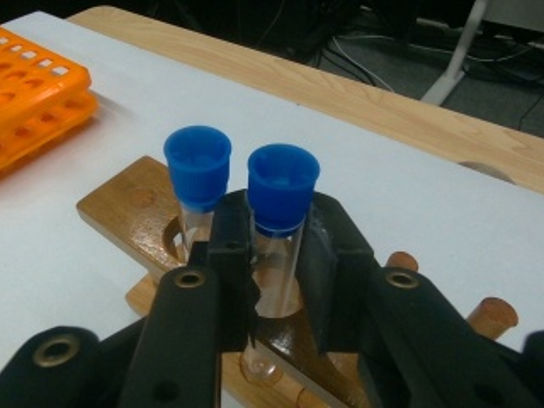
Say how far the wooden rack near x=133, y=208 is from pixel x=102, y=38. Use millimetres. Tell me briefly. The Euclidean distance from the wooden rack near x=133, y=208 to pixel x=102, y=38 measures 371 millimetres.
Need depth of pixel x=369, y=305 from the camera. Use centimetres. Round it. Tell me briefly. Pixel x=369, y=305 is at a depth of 7 centimetres.
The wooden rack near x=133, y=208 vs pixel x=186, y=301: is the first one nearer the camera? No.
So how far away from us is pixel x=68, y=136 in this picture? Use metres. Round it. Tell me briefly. The z-distance from the camera to pixel x=68, y=136 is 0.29 metres.
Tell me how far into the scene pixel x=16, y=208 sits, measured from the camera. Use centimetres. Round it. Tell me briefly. From where the picture was taken, pixel x=16, y=208 is about 24 centimetres away.
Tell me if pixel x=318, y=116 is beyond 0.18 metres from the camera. Yes.
